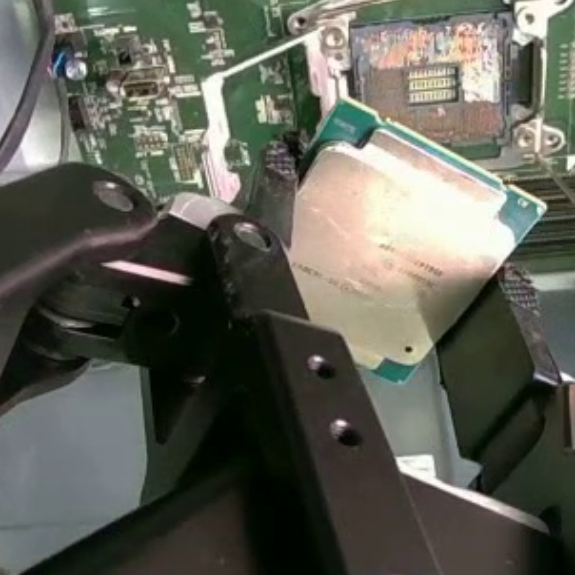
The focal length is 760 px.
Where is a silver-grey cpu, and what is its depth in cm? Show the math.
Position in the image: (393, 240)
Endpoints: (295, 197), (475, 296)
Apparent size = sqrt((475 - 295)^2 + (296 - 197)^2) = 205 px
Real size ≈ 4.2 cm
Depth = focal length * real size / apparent size = 760 * 4.2 / 205 = 15.6 cm
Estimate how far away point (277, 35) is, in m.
0.28
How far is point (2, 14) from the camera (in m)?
0.29
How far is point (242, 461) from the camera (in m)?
0.08
